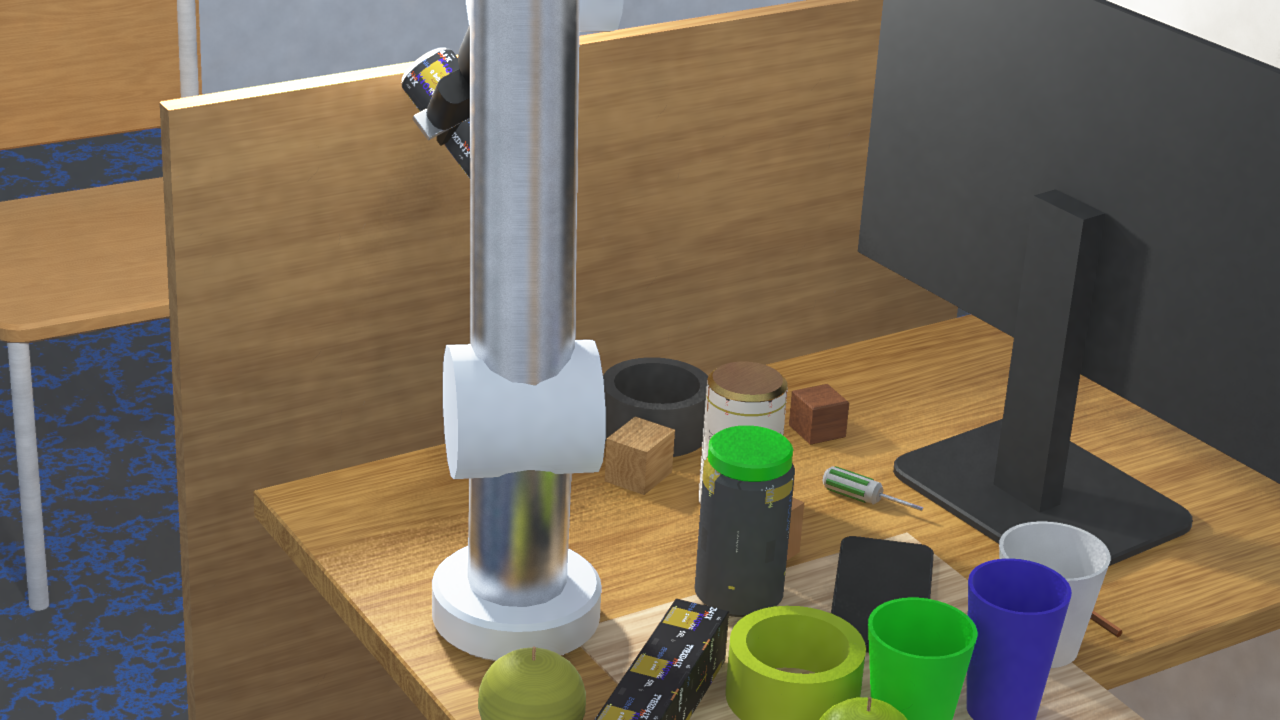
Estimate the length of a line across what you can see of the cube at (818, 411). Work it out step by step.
Actual span ≈ 5.0 cm
Edge pixels: (813, 386), (824, 441)
Apparent span = √((824 - 813)² + (441 - 386)²) = 56 px
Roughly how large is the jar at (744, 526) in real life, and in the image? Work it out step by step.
Actual span ≈ 14.9 cm
Edge pixels: (737, 616), (752, 426)
Apparent span = √((752 - 737)² + (616 - 426)²) = 191 px
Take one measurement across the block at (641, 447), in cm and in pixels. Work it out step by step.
Actual span ≈ 6.1 cm
Edge pixels: (628, 489), (650, 422)
Apparent span = √((650 - 628)² + (489 - 422)²) = 71 px
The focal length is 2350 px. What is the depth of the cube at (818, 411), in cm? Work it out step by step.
Depth = focal length · actual span / apparent span = 2350 · 5.0 / 56 = 209.8 cm
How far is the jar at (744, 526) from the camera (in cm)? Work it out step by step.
Depth = focal length · actual span / apparent span = 2350 · 14.9 / 191 = 183.3 cm
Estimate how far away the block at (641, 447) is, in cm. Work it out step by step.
Depth = focal length · actual span / apparent span = 2350 · 6.1 / 71 = 201.9 cm
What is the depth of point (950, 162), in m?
2.000
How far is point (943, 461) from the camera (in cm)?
204.7
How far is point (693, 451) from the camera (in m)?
2.061
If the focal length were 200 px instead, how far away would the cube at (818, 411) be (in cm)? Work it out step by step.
Depth = focal length · actual span / apparent span = 200 · 5.0 / 56 = 17.9 cm
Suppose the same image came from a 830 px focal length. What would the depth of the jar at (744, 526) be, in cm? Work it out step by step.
Depth = focal length · actual span / apparent span = 830 · 14.9 / 191 = 64.7 cm
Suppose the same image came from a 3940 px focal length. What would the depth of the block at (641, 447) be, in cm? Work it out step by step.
Depth = focal length · actual span / apparent span = 3940 · 6.1 / 71 = 338.5 cm
